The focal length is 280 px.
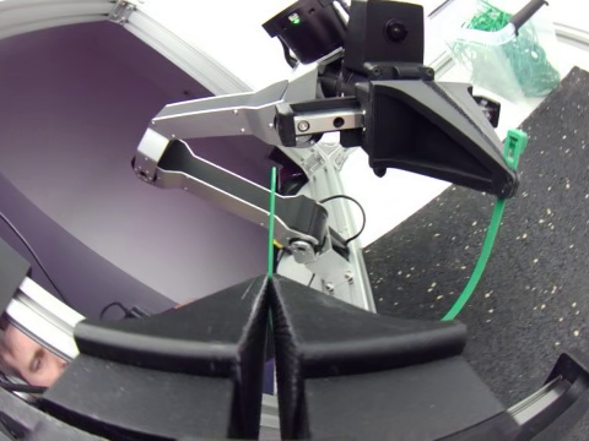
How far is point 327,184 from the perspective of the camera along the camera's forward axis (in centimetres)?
68.7

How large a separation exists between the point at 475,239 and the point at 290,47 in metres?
0.334

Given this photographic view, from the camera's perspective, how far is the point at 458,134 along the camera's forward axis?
101mm

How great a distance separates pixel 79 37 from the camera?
1.429 meters

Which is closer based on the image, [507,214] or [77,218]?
[507,214]

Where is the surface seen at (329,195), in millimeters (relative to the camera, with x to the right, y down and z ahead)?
(82, -58, 649)

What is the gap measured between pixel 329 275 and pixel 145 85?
2.315 meters

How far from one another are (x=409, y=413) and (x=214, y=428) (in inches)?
1.15

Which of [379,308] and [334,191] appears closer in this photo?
[379,308]

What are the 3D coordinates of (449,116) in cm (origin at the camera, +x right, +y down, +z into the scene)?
(7.0, -4.5, 10.5)

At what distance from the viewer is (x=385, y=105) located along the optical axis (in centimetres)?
12.8

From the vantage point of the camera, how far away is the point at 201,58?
1.890 feet

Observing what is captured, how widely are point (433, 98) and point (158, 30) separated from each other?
704 millimetres

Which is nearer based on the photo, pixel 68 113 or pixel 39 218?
pixel 39 218

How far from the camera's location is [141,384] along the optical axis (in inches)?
1.35

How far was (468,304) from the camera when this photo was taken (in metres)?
0.290

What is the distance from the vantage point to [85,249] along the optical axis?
1.021 meters

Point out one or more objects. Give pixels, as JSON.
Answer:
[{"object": "transparent bin", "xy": [502, 43]}]
